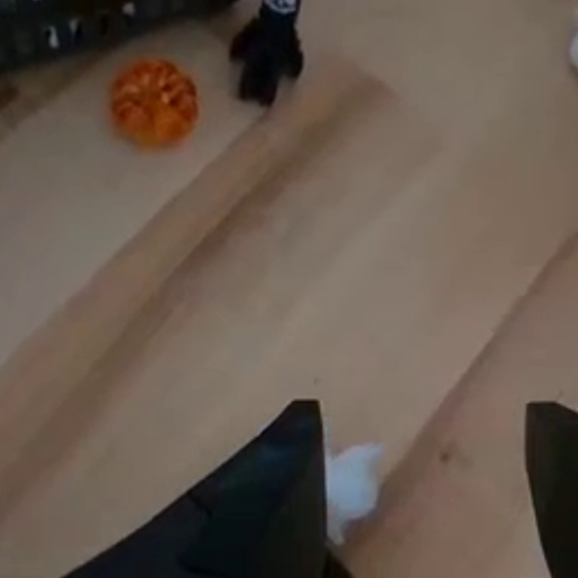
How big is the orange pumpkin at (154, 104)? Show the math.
True size ~ 2.4 cm
Edge pixels: (108, 104), (198, 104)
Size in pixels = 198 - 108 = 90 px
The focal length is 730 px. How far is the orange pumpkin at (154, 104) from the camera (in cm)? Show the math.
Depth = focal length * true size / size in pixels = 730 * 2.4 / 90 = 19.5 cm
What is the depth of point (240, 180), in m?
0.204
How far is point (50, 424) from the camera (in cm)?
17.8
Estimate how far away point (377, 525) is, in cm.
19.0
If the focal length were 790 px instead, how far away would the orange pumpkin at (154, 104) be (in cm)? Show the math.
Depth = focal length * true size / size in pixels = 790 * 2.4 / 90 = 21.1 cm
